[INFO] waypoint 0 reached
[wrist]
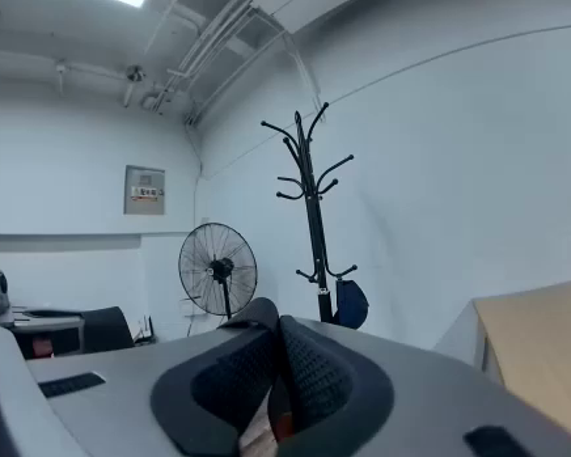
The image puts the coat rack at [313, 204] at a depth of 0.8m.
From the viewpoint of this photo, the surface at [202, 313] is 2.3m away.
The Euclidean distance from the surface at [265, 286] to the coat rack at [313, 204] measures 1.2m.
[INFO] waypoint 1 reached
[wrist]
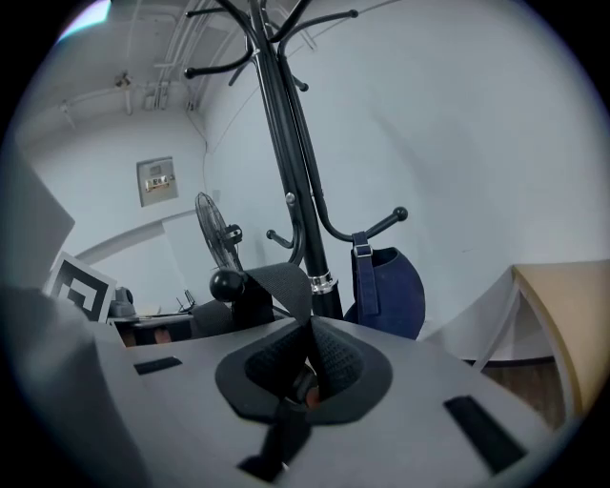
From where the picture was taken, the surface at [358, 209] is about 0.7m away.
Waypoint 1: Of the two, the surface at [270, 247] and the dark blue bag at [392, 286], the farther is the surface at [270, 247].
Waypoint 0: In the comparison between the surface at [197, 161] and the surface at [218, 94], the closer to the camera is the surface at [218, 94].
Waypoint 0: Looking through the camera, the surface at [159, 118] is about 2.3m away.
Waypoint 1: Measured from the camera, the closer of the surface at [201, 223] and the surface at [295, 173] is the surface at [295, 173].
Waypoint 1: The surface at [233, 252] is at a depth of 1.2m.
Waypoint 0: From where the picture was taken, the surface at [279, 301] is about 1.7m away.
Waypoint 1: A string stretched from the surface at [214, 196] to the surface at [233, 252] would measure 1.1m.
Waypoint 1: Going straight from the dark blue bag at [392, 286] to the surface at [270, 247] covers 1.2m.
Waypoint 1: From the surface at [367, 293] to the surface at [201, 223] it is 1.3m.
